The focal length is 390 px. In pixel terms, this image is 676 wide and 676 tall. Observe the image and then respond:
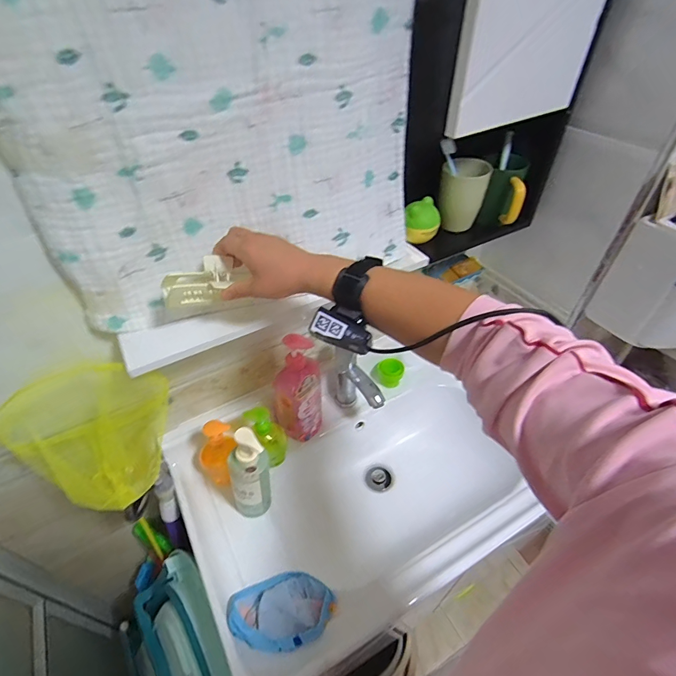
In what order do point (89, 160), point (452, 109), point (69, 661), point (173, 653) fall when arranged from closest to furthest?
point (89, 160) < point (452, 109) < point (173, 653) < point (69, 661)

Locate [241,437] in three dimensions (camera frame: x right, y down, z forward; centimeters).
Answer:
(-14.6, 15.1, 57.9)

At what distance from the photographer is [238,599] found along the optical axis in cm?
59.5

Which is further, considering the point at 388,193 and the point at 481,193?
the point at 481,193

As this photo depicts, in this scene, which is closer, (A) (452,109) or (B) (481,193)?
(A) (452,109)

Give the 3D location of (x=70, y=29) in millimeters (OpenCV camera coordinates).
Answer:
(-246, -281, 368)

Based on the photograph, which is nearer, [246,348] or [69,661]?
[246,348]

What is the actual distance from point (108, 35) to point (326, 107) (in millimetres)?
239

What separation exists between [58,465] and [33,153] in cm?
39.2

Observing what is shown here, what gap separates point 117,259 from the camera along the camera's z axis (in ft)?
1.63

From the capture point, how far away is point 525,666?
0.23 meters

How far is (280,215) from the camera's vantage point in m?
0.56

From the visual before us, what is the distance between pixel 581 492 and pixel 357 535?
2.415ft

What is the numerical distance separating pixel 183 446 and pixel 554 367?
68.4cm

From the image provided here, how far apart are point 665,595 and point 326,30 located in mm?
563

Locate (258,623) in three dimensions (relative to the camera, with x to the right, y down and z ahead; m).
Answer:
(-0.122, 0.438, 0.571)

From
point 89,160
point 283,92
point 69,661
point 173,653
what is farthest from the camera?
point 69,661

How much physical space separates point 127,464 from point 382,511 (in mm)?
560

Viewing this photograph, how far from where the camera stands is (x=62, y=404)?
1.811 ft

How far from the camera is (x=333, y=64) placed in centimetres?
48.3

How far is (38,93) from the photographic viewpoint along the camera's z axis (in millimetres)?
376

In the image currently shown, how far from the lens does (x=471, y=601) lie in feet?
4.22

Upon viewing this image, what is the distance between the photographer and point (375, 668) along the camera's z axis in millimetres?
897
